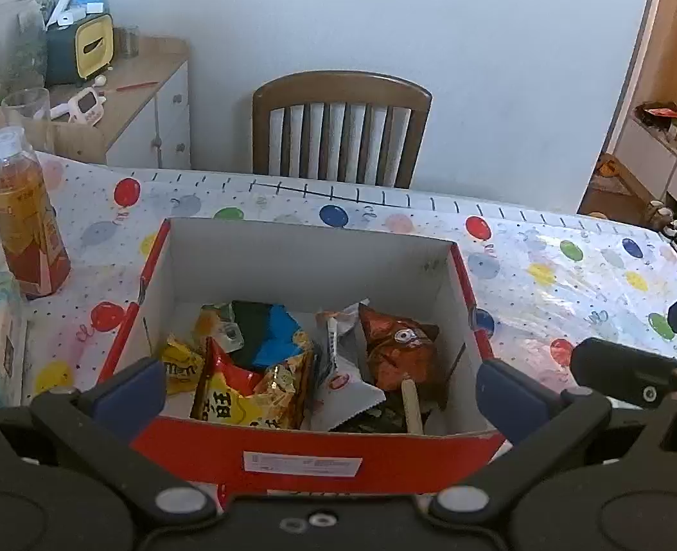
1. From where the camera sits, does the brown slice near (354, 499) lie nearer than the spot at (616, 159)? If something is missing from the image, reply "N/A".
N/A
2. What depth would a depth sensor at the camera report for the worktop near (559, 263), in inches? If something is missing from the image, reply "N/A".
24.8 inches.
3. Can you tell how far the box near (309, 453) is from the camera, in inches? If something is missing from the image, reply "N/A".
11.7 inches.
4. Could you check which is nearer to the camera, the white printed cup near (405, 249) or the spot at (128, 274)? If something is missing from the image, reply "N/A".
N/A
5. How far does the spot at (622, 125) sit from the spot at (180, 145), in inches?
113.0 inches.
6. Give the pixel coordinates of any snacks. If something is missing from the image, reply "N/A".
(270, 366)
7. whats closer to the camera the spot at (262, 179) or the spot at (110, 71)
The spot at (262, 179).
